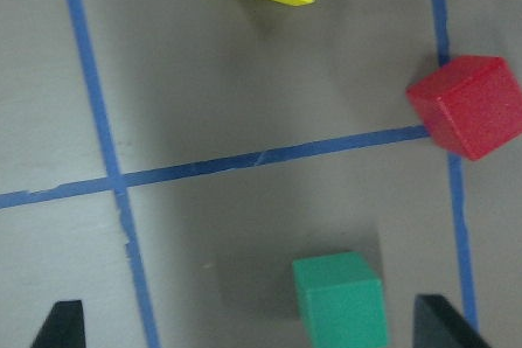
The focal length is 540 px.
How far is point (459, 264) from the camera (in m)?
0.401
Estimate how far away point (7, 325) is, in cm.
39.8
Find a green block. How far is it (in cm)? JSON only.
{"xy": [338, 289], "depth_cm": 34.7}
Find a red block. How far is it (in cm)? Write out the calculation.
Pixel: (473, 106)
Edge pixels: (428, 132), (515, 79)
Size in the image = sqrt((515 - 428)^2 + (132 - 79)^2) = 102 px
Real size ≈ 6.4 cm
Distance from the camera = focal length * real size / size in the image = 540 * 6.4 / 102 = 33.9 cm
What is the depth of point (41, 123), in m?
0.374
